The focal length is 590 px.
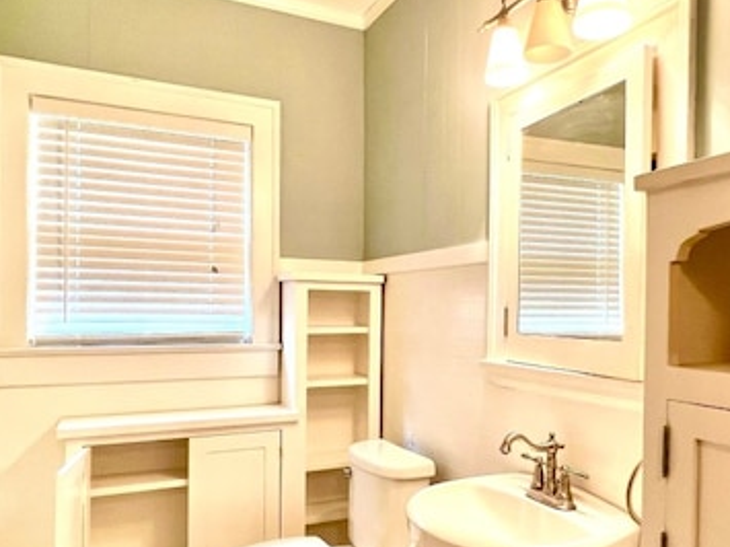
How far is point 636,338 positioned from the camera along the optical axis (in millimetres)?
1275

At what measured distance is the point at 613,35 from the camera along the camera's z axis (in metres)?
1.33

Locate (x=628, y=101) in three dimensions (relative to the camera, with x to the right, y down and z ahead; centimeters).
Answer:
(59, -38, 130)

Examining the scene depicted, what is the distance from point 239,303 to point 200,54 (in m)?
1.04

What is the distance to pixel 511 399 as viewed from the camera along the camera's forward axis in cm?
171

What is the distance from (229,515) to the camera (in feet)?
7.42

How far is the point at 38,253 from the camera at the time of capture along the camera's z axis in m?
2.34

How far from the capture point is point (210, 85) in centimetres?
260

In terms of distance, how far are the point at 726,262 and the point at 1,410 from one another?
7.73 feet

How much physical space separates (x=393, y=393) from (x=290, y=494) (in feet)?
1.89

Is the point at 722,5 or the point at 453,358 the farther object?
the point at 453,358

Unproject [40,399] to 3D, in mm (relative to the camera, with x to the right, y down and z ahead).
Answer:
(-1186, 477, 2272)

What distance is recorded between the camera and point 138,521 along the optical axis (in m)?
2.35

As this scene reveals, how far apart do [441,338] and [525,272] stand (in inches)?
21.1

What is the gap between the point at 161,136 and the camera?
8.29 feet

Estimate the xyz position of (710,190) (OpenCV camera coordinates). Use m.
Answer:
(0.49, -0.12, 0.81)

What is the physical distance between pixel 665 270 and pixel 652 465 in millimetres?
301

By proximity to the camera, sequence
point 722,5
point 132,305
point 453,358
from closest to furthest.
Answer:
point 722,5 → point 453,358 → point 132,305

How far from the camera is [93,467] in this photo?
231 centimetres

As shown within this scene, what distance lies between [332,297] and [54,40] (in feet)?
4.67

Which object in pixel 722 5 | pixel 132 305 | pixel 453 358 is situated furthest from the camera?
pixel 132 305

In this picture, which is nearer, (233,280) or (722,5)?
(722,5)
